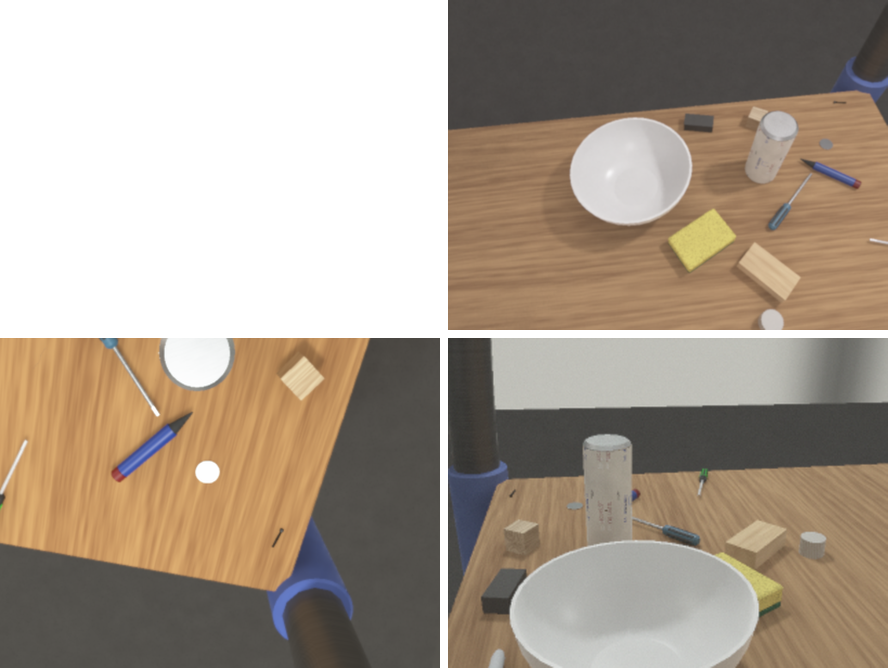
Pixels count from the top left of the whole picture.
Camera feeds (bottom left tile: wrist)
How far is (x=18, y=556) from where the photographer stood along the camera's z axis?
1.505 meters

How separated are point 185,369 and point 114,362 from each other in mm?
151

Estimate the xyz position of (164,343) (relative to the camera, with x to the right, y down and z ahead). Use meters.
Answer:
(-0.038, -0.110, 0.365)

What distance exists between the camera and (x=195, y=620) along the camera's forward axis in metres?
1.623

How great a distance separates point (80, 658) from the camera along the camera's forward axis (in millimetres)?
1660

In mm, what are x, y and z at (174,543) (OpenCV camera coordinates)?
(-49, 44, 578)

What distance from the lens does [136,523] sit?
566mm

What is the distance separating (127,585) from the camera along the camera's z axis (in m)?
1.562

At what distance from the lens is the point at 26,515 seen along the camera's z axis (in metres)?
0.556

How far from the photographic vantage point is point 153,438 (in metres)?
0.517

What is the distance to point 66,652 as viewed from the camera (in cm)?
164.8
